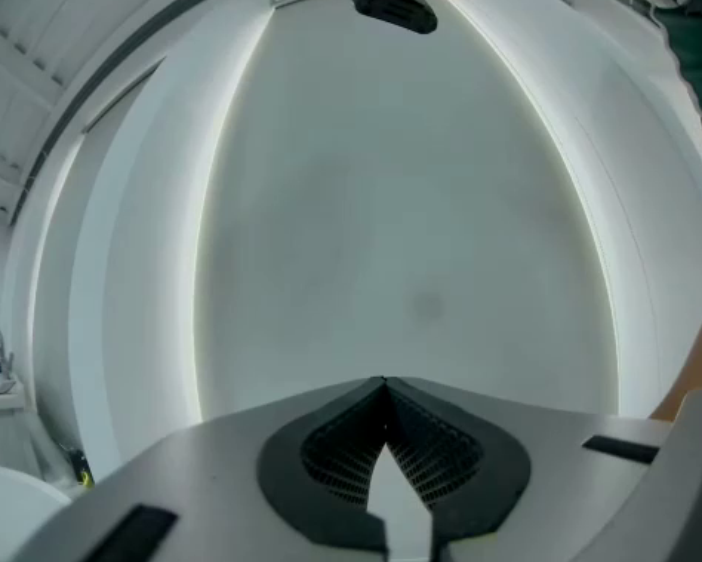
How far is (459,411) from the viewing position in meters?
0.068

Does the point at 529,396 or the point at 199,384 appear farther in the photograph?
the point at 199,384

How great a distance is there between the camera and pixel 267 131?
42.6 cm

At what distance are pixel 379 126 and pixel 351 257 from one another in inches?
10.22

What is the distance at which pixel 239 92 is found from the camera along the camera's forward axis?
18.87 inches

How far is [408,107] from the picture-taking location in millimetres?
359

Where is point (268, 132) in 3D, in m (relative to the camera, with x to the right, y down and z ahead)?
(-0.187, -0.319, 0.424)

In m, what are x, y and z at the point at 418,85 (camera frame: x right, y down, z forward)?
(0.131, -0.416, 0.363)

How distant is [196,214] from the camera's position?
0.428 meters

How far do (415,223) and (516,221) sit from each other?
165mm

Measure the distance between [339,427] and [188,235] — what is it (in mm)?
496

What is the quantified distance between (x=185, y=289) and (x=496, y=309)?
547 millimetres

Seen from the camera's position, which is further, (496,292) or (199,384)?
(199,384)

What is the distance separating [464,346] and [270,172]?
1.497 feet

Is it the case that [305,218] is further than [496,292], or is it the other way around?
[305,218]

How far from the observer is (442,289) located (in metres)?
0.304

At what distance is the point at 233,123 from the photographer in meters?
0.458

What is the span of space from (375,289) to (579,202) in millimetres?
401

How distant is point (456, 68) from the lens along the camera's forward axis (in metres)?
0.350

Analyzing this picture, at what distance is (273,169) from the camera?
40.4cm

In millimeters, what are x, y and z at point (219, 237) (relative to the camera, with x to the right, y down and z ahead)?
(-258, -81, 409)
